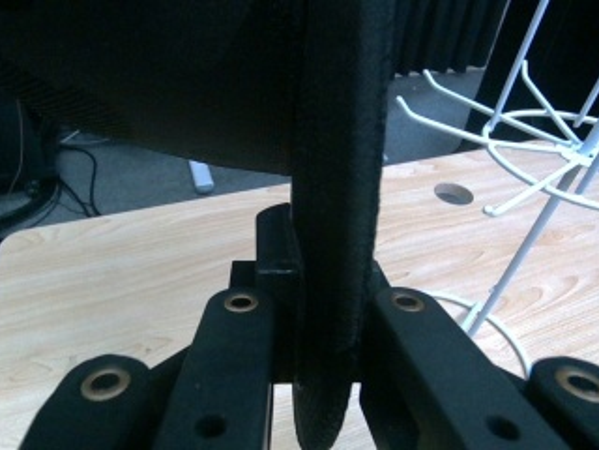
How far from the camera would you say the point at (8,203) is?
1.33 m
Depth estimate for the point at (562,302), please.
0.42 m
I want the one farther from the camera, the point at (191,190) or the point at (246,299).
the point at (191,190)
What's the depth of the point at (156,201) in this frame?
1.42 m
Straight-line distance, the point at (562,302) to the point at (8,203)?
1.58 m
